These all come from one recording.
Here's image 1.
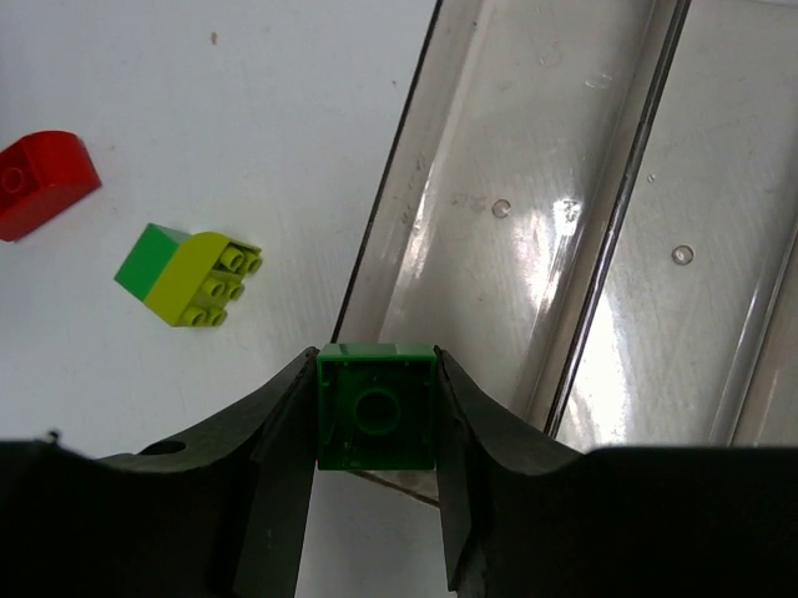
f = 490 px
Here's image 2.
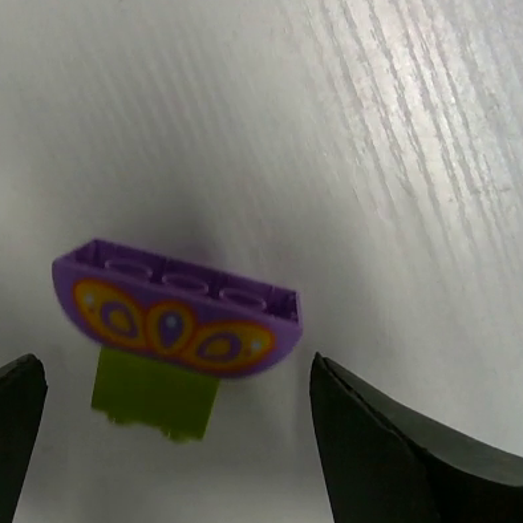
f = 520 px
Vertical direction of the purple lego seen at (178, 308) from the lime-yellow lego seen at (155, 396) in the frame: up
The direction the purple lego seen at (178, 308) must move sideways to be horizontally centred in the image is right.
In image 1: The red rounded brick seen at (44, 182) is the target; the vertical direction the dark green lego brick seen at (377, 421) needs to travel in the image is up.
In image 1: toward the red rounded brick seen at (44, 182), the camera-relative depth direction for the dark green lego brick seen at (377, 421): farther
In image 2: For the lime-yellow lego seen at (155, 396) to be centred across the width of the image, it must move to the right.
